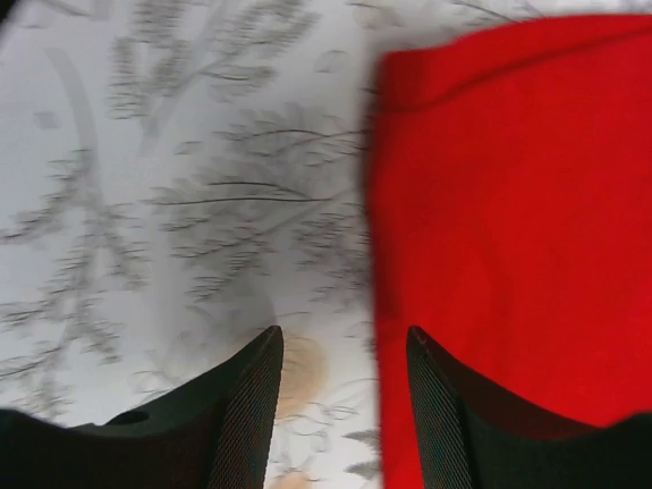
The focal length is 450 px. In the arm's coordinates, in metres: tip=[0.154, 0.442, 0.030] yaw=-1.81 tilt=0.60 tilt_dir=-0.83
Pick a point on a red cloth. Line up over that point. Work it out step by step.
Red cloth: pixel (536, 207)
Spot straight below the gripper: (332, 319)
Offset right in the image ≈ 0.075 m
Offset up in the image ≈ 0.037 m
Image right, in the arm's axes = (cos(yaw), sin(yaw)) = (cos(-1.81), sin(-1.81)) = (-0.237, -0.972)
Image up, in the arm's axes = (-sin(yaw), cos(yaw)) = (0.972, -0.237)
Move = offset right * image right + offset up * image up = 0.075 * (-0.237, -0.972) + 0.037 * (0.972, -0.237) = (0.018, -0.082) m
Target = tip + move = (0.154, 0.442) + (0.018, -0.082) = (0.172, 0.360) m
Distance to move = sqrt(0.018^2 + (-0.082)^2) = 0.084 m
Lined up already (within 0.02 m)? 0.084 >= 0.02, so no
